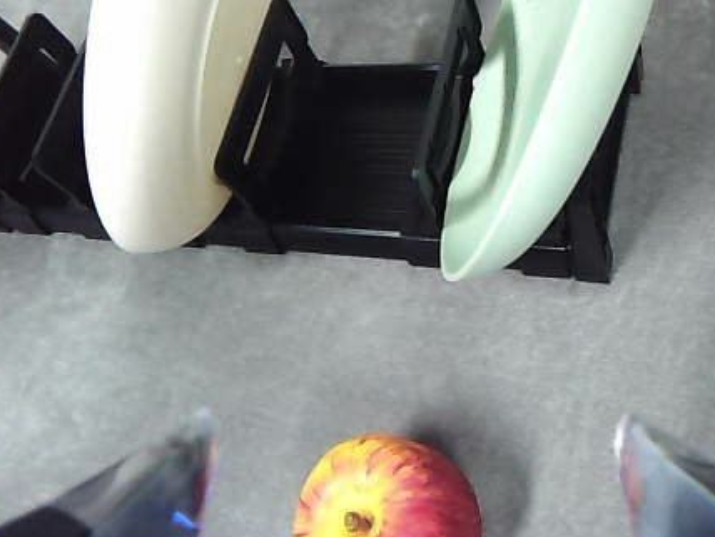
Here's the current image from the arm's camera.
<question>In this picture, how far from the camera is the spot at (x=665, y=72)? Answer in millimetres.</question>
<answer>Along the camera's viewing axis, the spot at (x=665, y=72) is 372 mm out.</answer>
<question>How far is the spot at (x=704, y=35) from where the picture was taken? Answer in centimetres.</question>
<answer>The spot at (x=704, y=35) is at a depth of 37.2 cm.</answer>
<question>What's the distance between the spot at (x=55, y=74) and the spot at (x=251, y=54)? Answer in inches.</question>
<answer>The vector from the spot at (x=55, y=74) to the spot at (x=251, y=54) has a length of 7.1 in.</answer>
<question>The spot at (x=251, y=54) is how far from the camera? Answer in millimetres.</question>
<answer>From where the picture was taken, the spot at (x=251, y=54) is about 378 mm away.</answer>
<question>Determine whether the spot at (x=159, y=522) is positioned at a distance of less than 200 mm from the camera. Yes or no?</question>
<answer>Yes</answer>
